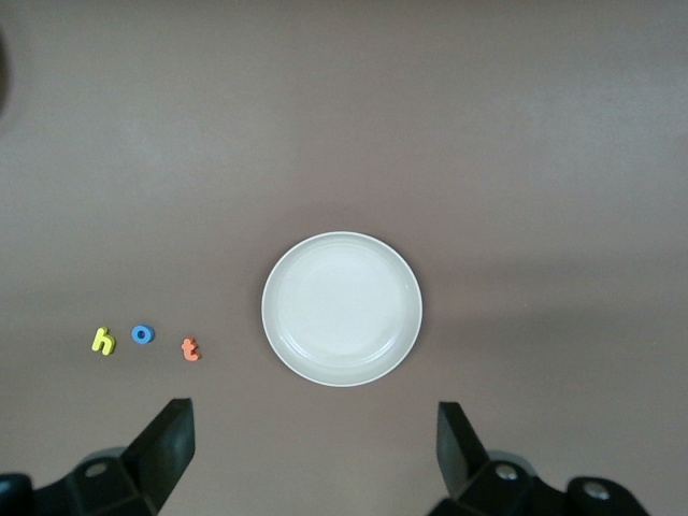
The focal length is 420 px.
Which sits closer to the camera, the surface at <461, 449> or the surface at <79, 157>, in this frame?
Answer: the surface at <461, 449>
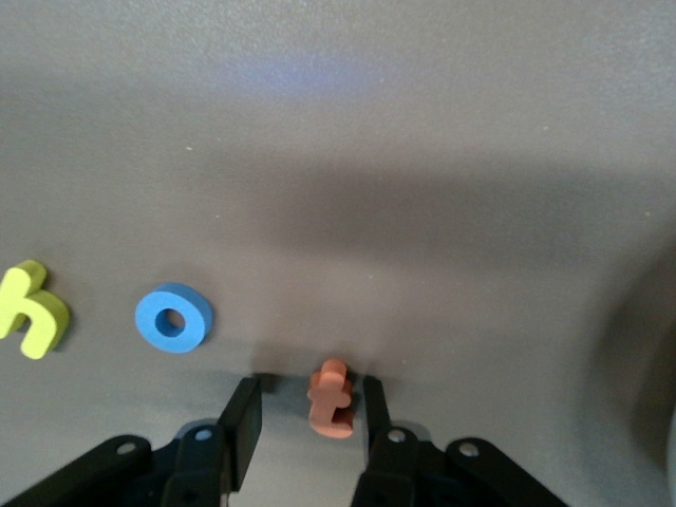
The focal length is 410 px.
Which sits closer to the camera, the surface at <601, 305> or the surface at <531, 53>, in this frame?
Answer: the surface at <531, 53>
